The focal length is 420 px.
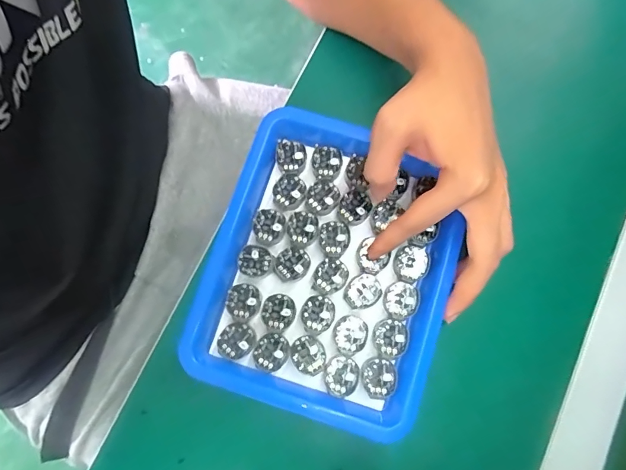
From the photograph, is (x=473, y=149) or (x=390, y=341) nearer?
(x=473, y=149)

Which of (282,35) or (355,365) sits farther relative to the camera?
(282,35)

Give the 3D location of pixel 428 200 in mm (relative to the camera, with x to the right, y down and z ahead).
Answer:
(76, -23, 272)

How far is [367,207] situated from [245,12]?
4.001 feet

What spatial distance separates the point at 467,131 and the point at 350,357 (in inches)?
6.89

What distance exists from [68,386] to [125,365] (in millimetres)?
53

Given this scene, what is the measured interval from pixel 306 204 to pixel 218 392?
8.80 inches

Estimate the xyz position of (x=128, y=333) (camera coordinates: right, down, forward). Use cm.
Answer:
(-18.4, 9.9, 41.4)

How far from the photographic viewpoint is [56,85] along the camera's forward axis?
10.72 inches

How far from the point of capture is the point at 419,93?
0.27 meters

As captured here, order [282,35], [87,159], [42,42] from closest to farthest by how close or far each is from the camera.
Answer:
[42,42]
[87,159]
[282,35]

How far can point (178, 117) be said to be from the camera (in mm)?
444

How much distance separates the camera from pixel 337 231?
0.33 meters

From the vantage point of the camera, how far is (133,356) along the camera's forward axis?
1.371 ft

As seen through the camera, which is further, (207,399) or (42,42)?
(207,399)

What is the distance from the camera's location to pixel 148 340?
42.7 cm

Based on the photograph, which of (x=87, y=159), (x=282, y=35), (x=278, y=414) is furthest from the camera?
(x=282, y=35)

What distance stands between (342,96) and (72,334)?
0.35 m

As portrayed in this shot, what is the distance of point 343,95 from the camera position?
0.39m

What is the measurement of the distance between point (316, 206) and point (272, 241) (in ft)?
0.15

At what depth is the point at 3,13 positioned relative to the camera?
0.737 ft

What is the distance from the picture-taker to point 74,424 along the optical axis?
1.343ft

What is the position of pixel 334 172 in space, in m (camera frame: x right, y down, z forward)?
(0.018, -0.051, 0.335)
